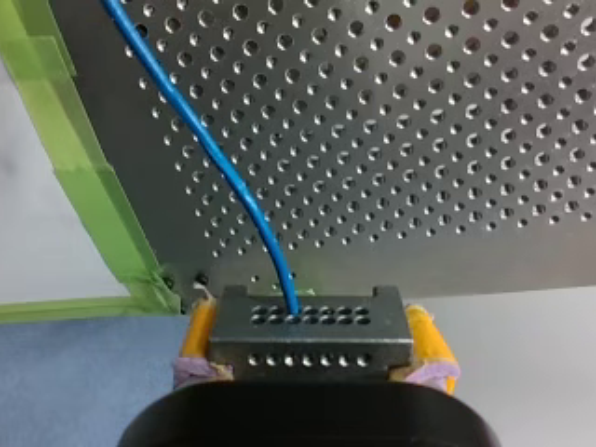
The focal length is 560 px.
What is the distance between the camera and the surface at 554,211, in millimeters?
371 mm or so.
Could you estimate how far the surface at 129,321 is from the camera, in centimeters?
The camera is 60.6 cm from the surface at 129,321.
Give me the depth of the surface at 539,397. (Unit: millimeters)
The depth is 691 mm.
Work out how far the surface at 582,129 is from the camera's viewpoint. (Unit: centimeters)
Depth: 33.4 cm.
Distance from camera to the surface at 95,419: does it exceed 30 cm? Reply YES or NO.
YES.
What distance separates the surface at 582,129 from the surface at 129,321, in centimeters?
That's roughly 47.2 cm.
